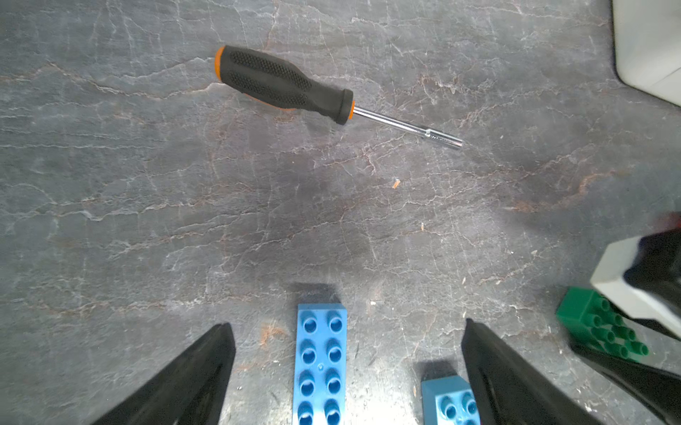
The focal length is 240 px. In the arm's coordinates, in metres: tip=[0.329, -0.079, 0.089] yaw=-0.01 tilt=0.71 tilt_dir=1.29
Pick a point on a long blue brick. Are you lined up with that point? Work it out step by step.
Long blue brick: pixel (320, 364)
Spot straight below the gripper: (324, 312)
Offset right in the picture: about -0.002 m
Offset up in the picture: about -0.028 m
Picture right, in the arm's axes = (cos(yaw), sin(yaw)) = (cos(-0.01), sin(-0.01)) = (1.000, -0.010)
Picture up, in the arm's axes = (-sin(yaw), cos(yaw)) = (0.010, 1.000)
Move = offset right * picture right + offset up * picture up = -0.002 * (1.000, -0.010) + (-0.028) * (0.010, 1.000) = (-0.002, -0.028) m
Goal = tip + move = (0.329, -0.079) + (-0.002, -0.028) = (0.327, -0.107) m
Length of the move = sqrt((-0.002)^2 + (-0.028)^2) = 0.028 m
Lined up (within 0.02 m)? 0.028 >= 0.02, so no
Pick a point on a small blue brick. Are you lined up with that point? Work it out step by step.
Small blue brick: pixel (448, 403)
Spot straight below the gripper: (324, 312)
Offset right in the picture: about 0.083 m
Offset up in the picture: about -0.056 m
Picture right, in the arm's axes = (cos(yaw), sin(yaw)) = (cos(-0.01), sin(-0.01)) = (1.000, -0.010)
Picture up, in the arm's axes = (-sin(yaw), cos(yaw)) = (0.010, 1.000)
Move = offset right * picture right + offset up * picture up = 0.083 * (1.000, -0.010) + (-0.056) * (0.010, 1.000) = (0.082, -0.057) m
Goal = tip + move = (0.329, -0.079) + (0.082, -0.057) = (0.411, -0.136) m
Length of the move = sqrt(0.082^2 + (-0.057)^2) = 0.100 m
Lined up (within 0.02 m)? 0.100 >= 0.02, so no
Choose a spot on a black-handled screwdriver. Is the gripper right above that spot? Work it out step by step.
Black-handled screwdriver: pixel (284, 82)
Spot straight below the gripper: (324, 312)
Offset right in the picture: about -0.030 m
Offset up in the picture: about 0.139 m
Picture right, in the arm's axes = (cos(yaw), sin(yaw)) = (cos(-0.01), sin(-0.01)) = (1.000, -0.010)
Picture up, in the arm's axes = (-sin(yaw), cos(yaw)) = (0.010, 1.000)
Move = offset right * picture right + offset up * picture up = -0.030 * (1.000, -0.010) + 0.139 * (0.010, 1.000) = (-0.029, 0.139) m
Goal = tip + move = (0.329, -0.079) + (-0.029, 0.139) = (0.300, 0.060) m
Length of the move = sqrt((-0.029)^2 + 0.139^2) = 0.142 m
Lined up (within 0.02 m)? 0.142 >= 0.02, so no
